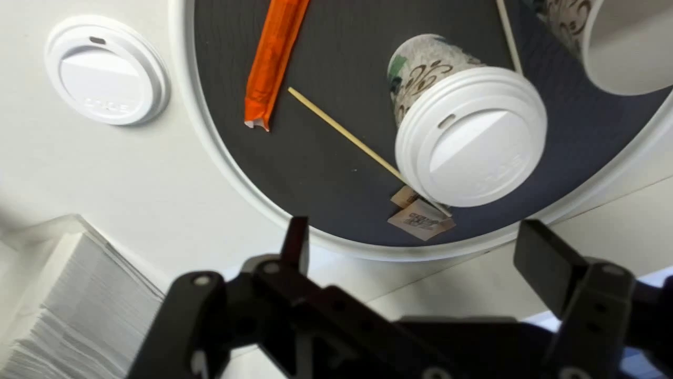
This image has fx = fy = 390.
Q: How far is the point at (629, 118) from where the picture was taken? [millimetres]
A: The point at (629, 118) sits about 382mm away.
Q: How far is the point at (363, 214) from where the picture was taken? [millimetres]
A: The point at (363, 214) sits about 422mm away.
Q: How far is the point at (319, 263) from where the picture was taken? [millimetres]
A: The point at (319, 263) sits about 504mm away.
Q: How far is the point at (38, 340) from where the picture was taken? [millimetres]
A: The point at (38, 340) sits about 332mm away.
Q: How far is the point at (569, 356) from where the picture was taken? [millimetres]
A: The point at (569, 356) sits about 74mm away.
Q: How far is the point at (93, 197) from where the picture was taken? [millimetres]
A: The point at (93, 197) sits about 400mm away.
